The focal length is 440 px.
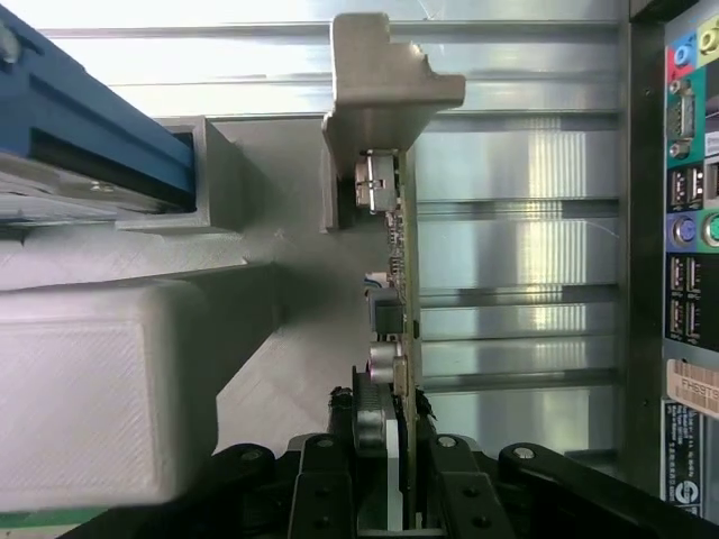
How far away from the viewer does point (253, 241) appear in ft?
0.636

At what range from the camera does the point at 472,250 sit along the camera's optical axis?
0.665 ft

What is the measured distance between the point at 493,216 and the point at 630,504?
0.139m

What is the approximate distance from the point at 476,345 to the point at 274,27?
0.170m

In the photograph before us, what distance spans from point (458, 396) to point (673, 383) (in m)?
0.089

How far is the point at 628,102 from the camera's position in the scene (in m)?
0.185

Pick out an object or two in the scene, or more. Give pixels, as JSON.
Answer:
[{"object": "metal bracket", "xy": [375, 80]}, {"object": "gpu", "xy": [399, 265]}]

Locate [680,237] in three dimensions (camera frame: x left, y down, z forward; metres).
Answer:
(-0.131, -0.015, 0.178)

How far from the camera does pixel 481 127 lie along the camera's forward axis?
19.9cm

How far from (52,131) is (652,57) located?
0.215 metres

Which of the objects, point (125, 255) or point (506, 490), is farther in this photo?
point (125, 255)

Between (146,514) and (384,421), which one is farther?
(384,421)

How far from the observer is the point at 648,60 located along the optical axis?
0.182 m

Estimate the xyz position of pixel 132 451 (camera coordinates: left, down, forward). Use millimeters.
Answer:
(29, 22, 55)

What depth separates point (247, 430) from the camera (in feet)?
0.648

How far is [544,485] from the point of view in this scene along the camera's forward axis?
0.093 meters

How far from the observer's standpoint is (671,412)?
19.1 centimetres

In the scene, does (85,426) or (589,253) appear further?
(589,253)
